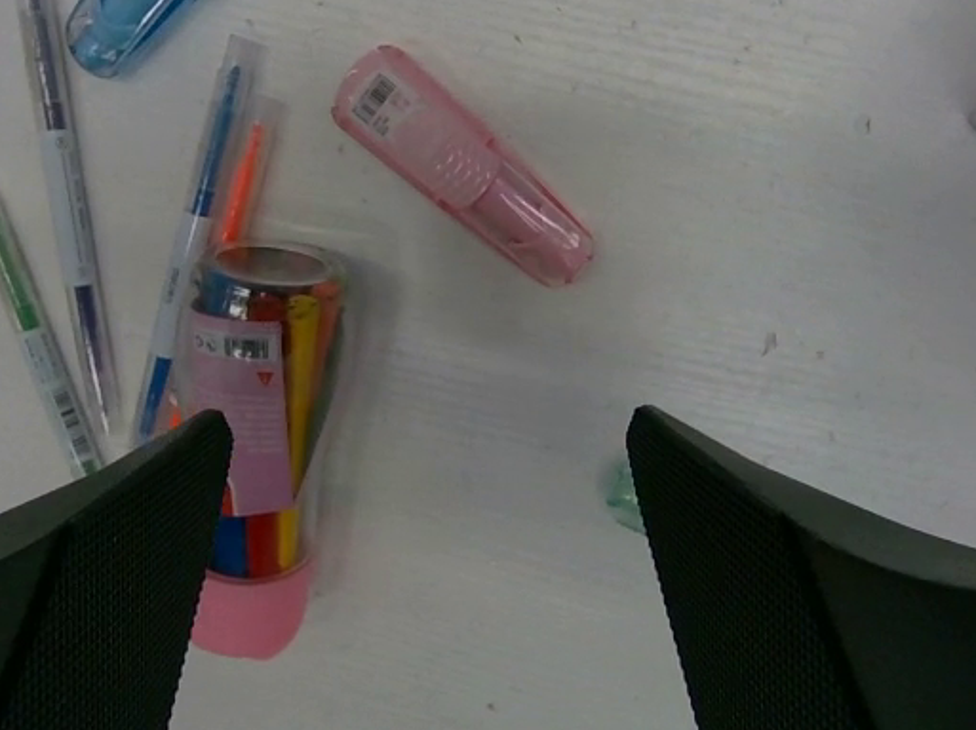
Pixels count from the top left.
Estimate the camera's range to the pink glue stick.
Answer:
20.3 cm.
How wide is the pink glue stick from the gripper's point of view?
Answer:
2.5 cm or so.
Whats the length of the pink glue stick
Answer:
Looks like 8.4 cm.
